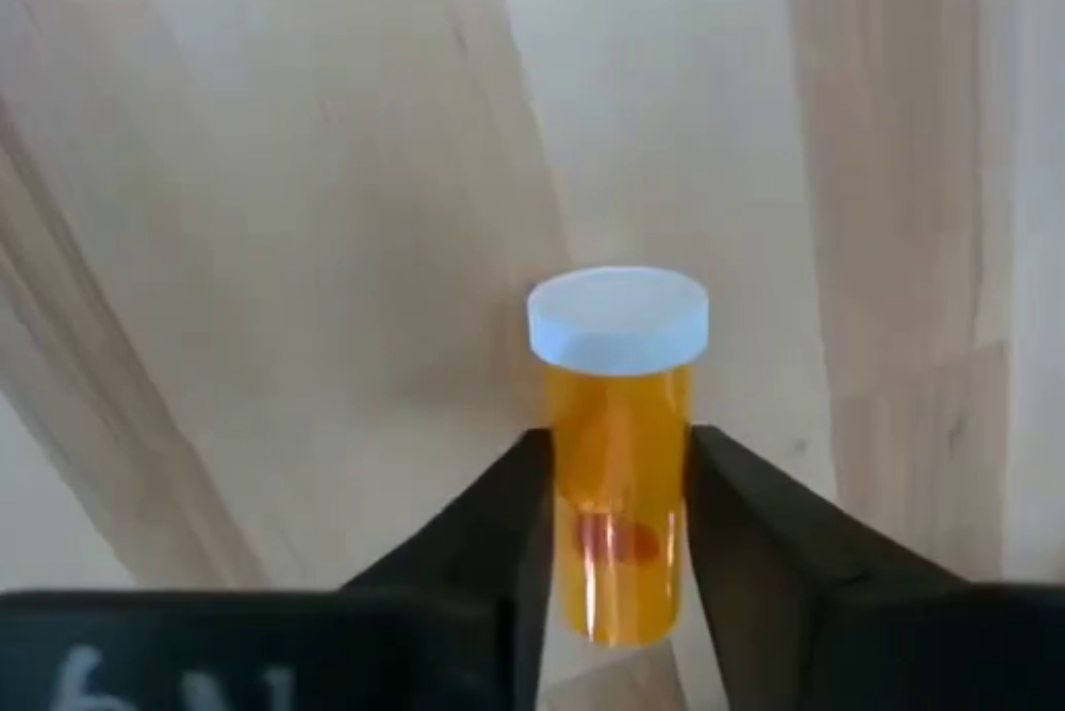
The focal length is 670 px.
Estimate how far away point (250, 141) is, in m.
0.091
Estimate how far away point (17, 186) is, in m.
0.086
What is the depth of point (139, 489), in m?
0.105
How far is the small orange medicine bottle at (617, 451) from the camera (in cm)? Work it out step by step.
Real span ~ 6.1 cm
Edges: (617, 268), (617, 646)
Apparent span = 646 - 268 = 378 px
Depth = focal length * real span / apparent span = 670 * 6.1 / 378 = 10.8 cm
